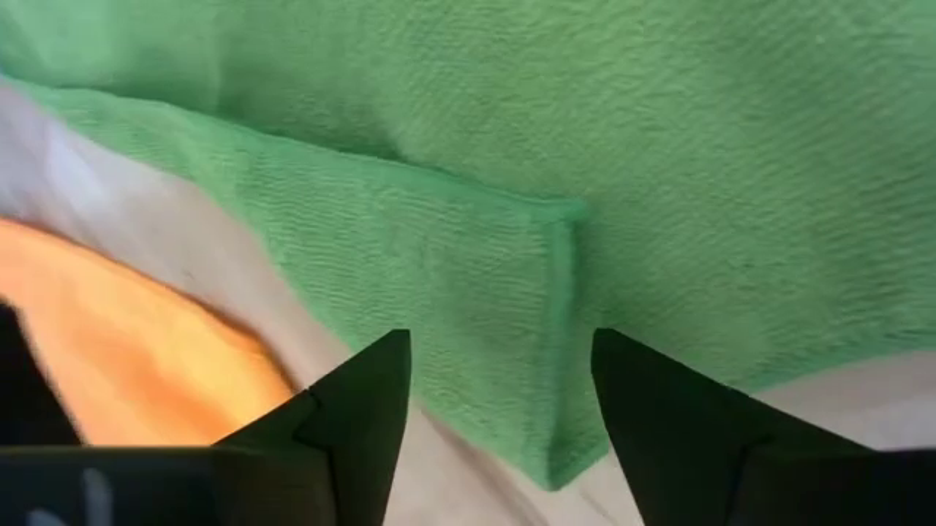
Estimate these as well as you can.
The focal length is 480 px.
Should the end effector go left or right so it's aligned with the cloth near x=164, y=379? Left.
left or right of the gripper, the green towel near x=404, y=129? Left.
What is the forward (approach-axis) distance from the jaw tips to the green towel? 3.0 cm.
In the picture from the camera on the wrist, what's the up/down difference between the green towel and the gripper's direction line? Up 4.6 cm.
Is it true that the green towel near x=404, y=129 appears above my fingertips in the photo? Yes.
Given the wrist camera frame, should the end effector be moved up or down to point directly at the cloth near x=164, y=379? Down.
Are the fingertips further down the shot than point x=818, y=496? No.
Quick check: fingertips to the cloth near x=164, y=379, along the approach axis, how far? 11.7 cm.
